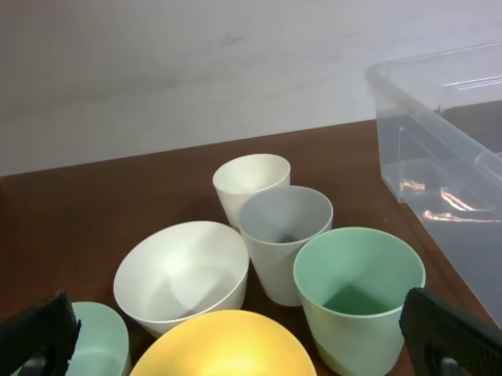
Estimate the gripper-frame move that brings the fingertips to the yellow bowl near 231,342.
left: 0.8 cm, down: 13.5 cm, forward: 9.9 cm
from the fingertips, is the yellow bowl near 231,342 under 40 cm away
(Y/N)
Y
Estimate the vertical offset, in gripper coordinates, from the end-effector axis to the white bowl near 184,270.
down: 16.2 cm
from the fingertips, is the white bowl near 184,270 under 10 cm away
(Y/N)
N
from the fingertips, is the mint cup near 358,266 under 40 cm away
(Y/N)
Y
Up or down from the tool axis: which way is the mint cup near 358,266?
down
